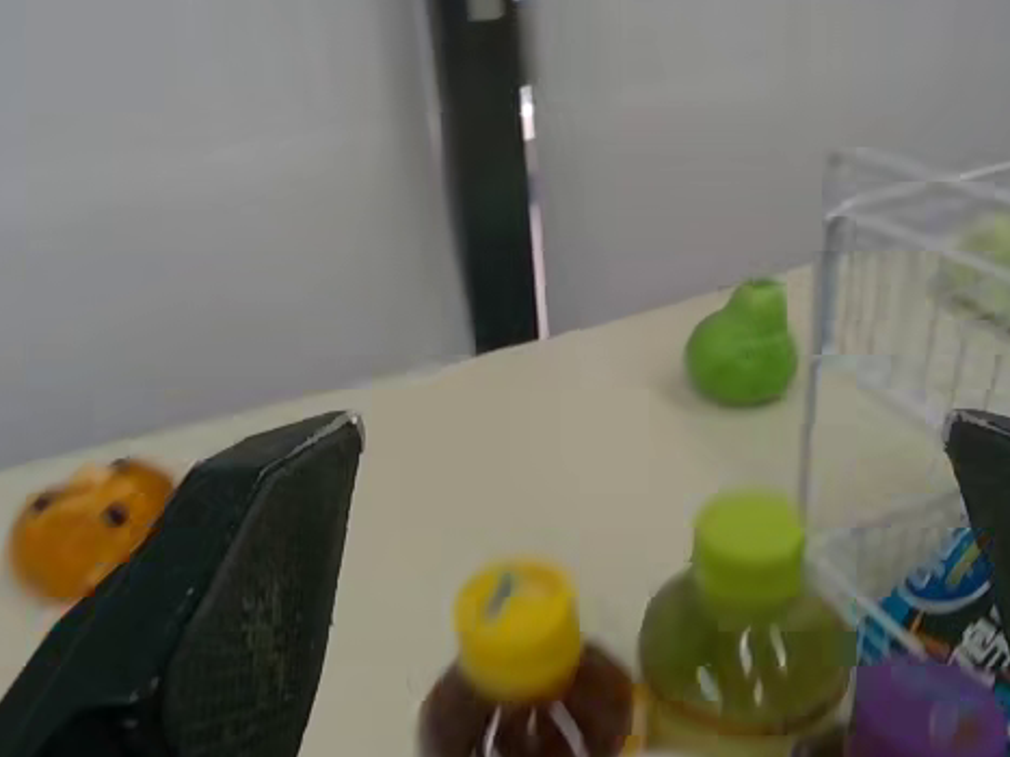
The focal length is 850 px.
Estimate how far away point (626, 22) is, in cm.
74.3
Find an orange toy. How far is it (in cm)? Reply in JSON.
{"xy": [76, 528], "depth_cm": 42.8}
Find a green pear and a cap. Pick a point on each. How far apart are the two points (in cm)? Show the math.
Green pear: pixel (740, 353), depth ≈ 55.9 cm
Cap: pixel (515, 613), depth ≈ 21.4 cm
Gap across the image ≈ 13.6 cm
Depth gap = 55.9 - 21.4 = 34.5 cm
Distance = √(gap across the image² + depth gap²) = √(13.6² + 34.5²) = 37.1 cm
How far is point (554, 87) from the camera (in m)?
0.743
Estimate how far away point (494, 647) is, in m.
0.209
